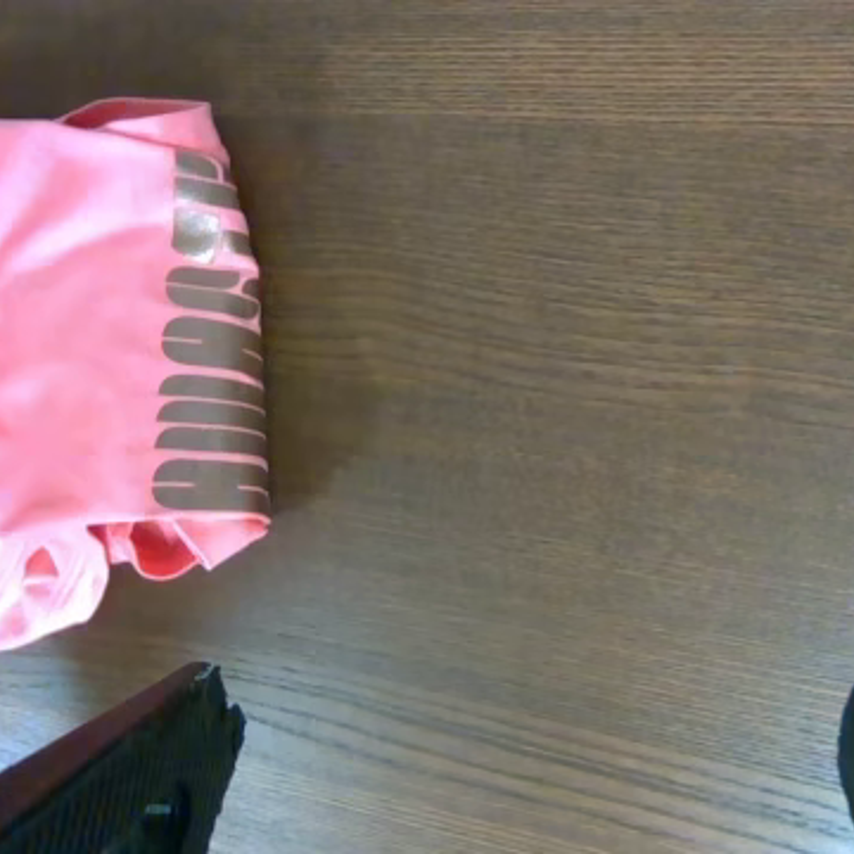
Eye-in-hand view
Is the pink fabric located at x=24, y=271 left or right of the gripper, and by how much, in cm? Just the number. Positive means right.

-19.7

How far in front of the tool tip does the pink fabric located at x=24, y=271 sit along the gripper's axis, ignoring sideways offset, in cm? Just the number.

21.6

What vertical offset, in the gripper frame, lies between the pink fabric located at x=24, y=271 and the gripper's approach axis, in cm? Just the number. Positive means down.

-0.3

